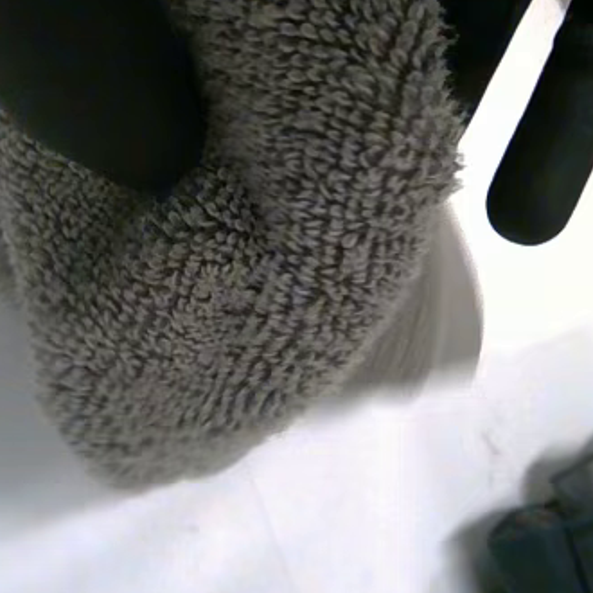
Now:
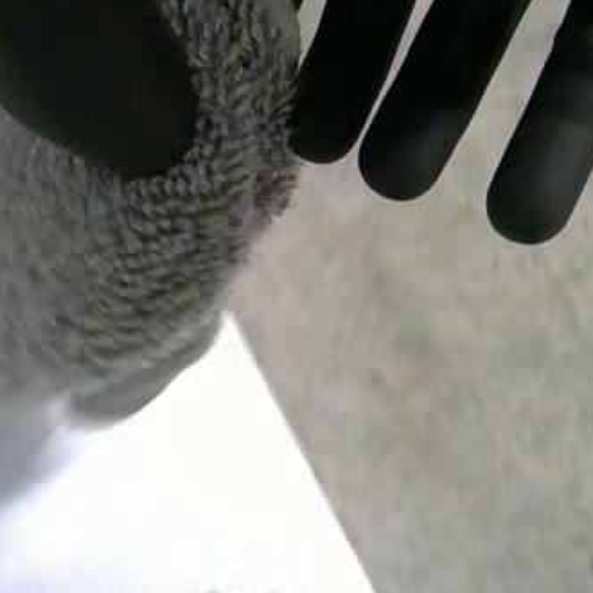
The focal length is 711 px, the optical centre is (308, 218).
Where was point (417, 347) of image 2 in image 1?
out of view
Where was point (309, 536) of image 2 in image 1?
out of view
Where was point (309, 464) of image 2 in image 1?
out of view
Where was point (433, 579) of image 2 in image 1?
out of view
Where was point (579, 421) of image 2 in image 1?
out of view
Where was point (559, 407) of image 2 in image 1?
out of view
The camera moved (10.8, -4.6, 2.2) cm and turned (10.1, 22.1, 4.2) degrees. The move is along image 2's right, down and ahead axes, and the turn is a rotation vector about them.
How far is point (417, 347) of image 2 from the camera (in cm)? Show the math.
Match in image 1: out of view, so can't triangulate
Estimated depth ≈ 67.2 cm
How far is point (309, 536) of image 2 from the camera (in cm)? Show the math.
Match in image 1: out of view, so can't triangulate
Estimated depth ≈ 65.2 cm
